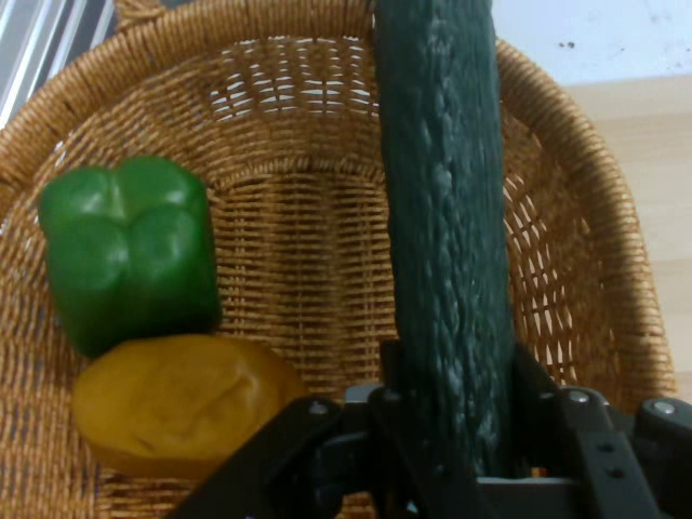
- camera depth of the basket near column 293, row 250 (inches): 12
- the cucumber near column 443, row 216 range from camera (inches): 6
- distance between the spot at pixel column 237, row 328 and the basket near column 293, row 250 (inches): 2
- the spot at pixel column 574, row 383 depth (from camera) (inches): 9
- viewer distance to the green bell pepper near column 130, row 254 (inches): 9
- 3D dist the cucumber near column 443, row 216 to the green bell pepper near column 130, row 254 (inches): 5
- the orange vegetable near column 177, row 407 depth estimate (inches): 9
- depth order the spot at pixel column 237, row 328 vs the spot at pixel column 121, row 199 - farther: spot at pixel column 237, row 328
